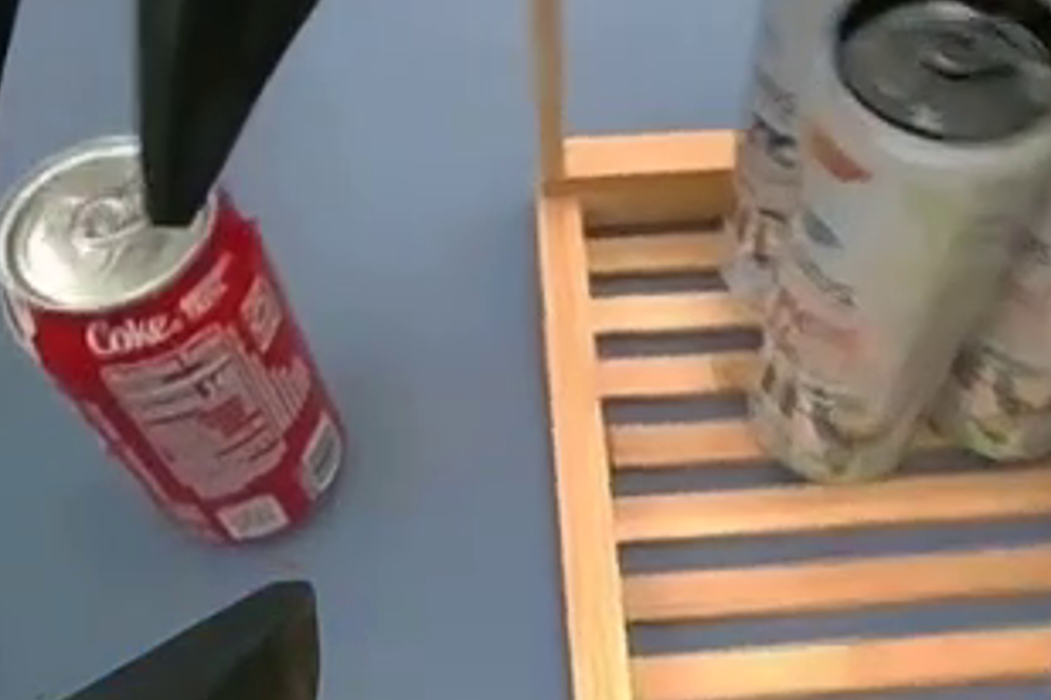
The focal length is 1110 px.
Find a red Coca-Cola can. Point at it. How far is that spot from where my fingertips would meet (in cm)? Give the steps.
Where the fingertips would meet: pixel (702, 637), depth ≈ 10.9 cm
Red Coca-Cola can: pixel (147, 304), depth ≈ 25.4 cm
Ahead = object depth − fingertip depth = 25.4 − 10.9 = 14.5 cm
Right of the fingertips ≈ -11.3 cm
Down from the fingertips ≈ -5.2 cm
Total distance = √(ahead² + right² + down²) = √(14.5² + (-11.3)² + (-5.2)²) = 19.1 cm
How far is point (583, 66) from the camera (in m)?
0.462
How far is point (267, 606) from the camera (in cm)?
9.6
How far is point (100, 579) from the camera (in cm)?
34.4
